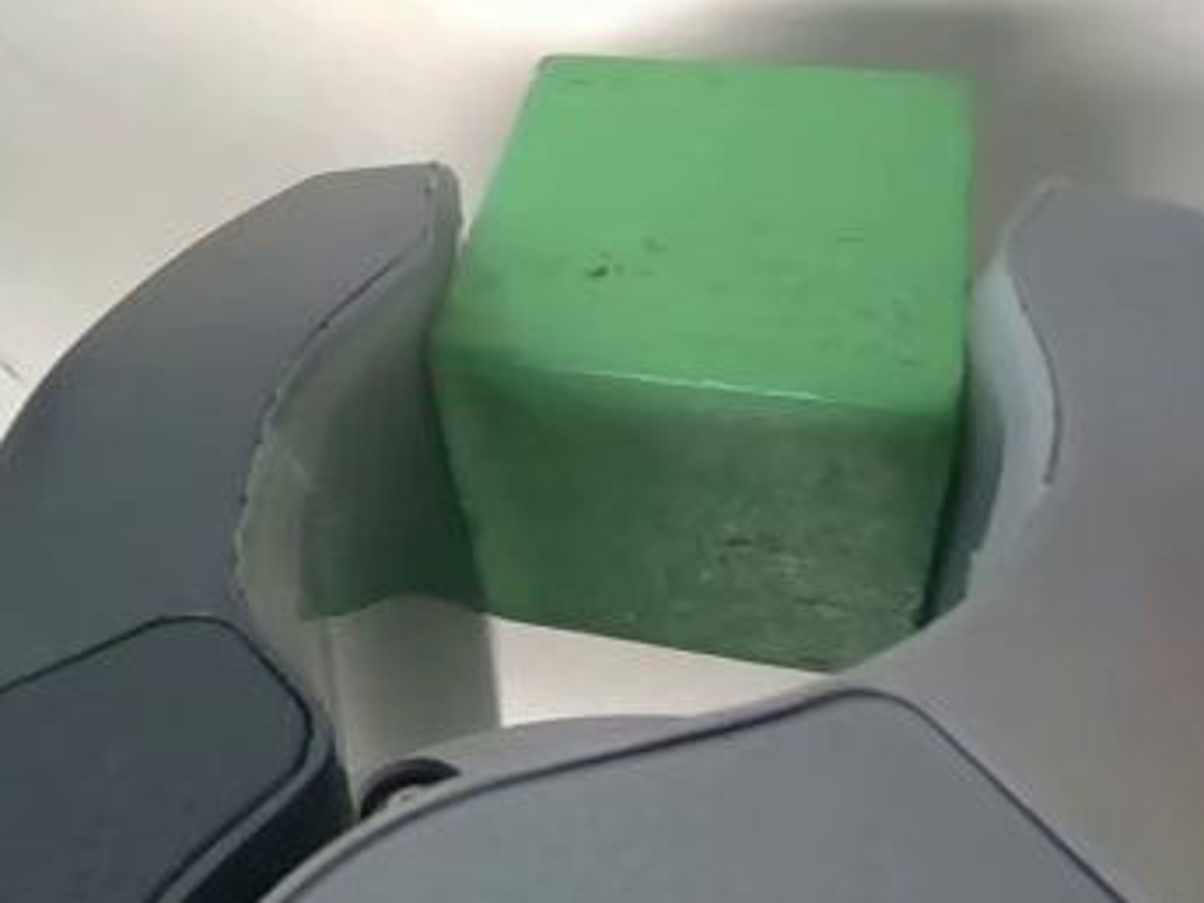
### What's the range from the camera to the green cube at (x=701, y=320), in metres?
The depth is 0.101 metres.

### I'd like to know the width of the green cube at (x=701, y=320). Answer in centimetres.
About 3.8 centimetres, judging by the image.

